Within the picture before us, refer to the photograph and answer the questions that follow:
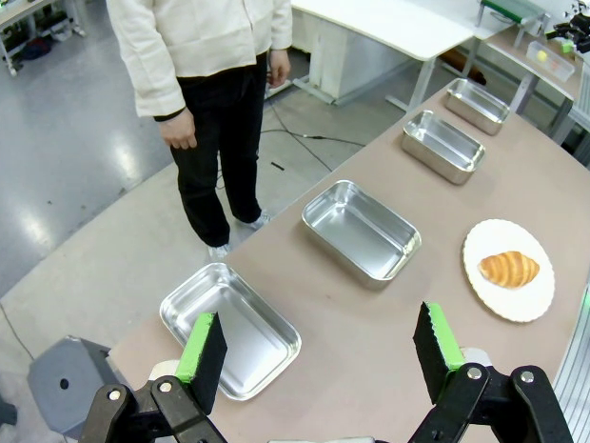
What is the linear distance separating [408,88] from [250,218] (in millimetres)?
1783

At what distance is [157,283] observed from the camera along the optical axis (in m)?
1.487

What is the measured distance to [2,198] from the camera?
5.591ft

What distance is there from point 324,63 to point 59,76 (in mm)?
2475

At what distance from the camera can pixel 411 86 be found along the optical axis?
252.2cm

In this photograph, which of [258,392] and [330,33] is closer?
[258,392]

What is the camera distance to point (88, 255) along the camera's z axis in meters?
1.539

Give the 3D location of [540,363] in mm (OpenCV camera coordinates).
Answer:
(442, 253, 473)

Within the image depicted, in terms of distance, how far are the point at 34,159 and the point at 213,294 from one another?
7.429ft

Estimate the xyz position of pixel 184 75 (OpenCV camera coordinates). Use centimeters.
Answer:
(-26.2, -34.5, 74.0)

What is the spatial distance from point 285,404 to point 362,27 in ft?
4.121

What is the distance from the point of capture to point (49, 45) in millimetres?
2988

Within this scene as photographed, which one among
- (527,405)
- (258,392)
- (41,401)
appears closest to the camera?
(527,405)

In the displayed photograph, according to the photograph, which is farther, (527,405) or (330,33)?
(330,33)

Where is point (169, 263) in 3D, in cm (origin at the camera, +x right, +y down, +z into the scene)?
(-59.0, 19.6, 154.9)

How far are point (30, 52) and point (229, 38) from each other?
3.891 m

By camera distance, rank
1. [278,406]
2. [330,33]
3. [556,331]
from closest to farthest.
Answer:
[278,406] < [556,331] < [330,33]

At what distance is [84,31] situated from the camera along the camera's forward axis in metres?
3.094

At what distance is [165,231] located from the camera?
164.8cm

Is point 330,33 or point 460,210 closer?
point 460,210

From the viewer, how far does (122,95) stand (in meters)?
2.298

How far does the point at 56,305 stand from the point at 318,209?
149.7 cm

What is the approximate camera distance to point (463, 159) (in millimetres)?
738
